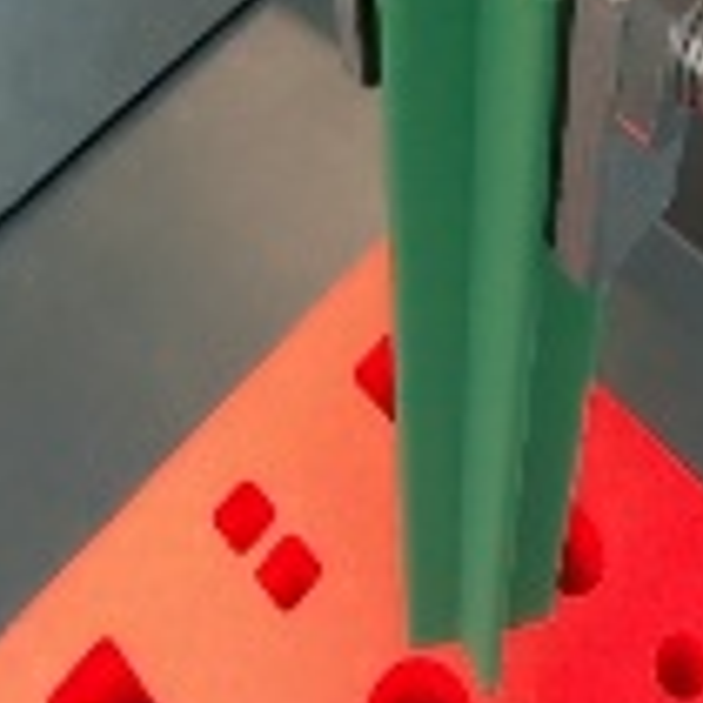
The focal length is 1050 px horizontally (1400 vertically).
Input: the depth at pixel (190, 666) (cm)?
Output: 35.9
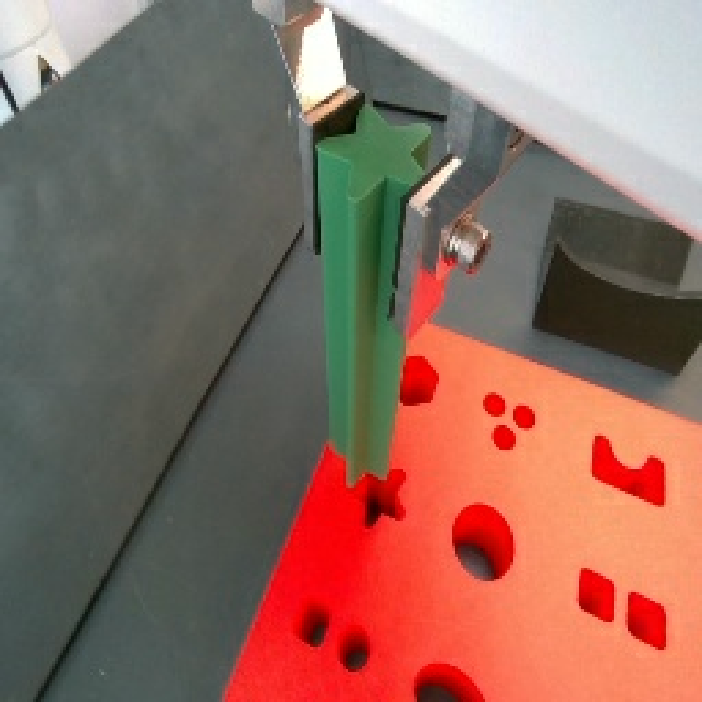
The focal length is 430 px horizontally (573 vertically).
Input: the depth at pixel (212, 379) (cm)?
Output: 38.0
